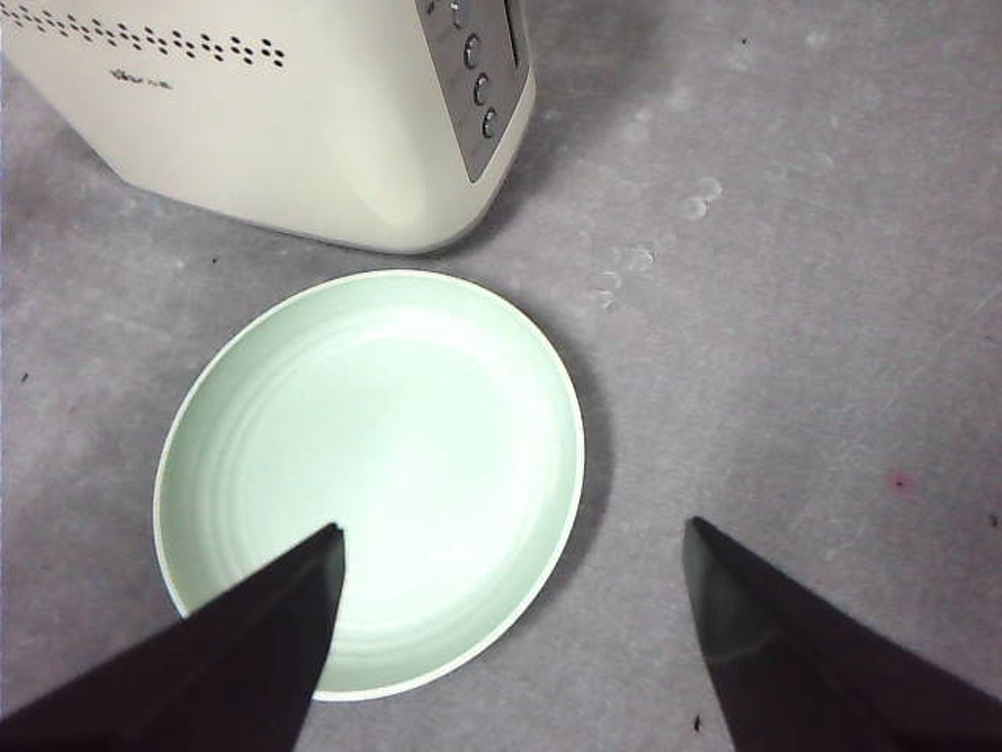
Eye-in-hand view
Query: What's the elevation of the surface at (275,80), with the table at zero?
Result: Its height is 13.4 cm.
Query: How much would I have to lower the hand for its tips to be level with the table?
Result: The tips are 19.6 cm up.
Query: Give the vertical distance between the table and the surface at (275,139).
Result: Its height is 10.0 cm.
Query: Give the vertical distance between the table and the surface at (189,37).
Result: It's 15.0 cm up.
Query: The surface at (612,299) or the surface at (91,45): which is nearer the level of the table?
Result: It's the surface at (612,299).
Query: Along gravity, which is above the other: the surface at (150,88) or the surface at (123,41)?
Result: The surface at (123,41) is higher.
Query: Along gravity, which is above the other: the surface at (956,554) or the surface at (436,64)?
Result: The surface at (436,64) is higher.
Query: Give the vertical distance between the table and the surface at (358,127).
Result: Its height is 11.0 cm.
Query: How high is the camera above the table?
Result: The camera is at 31.9 cm.
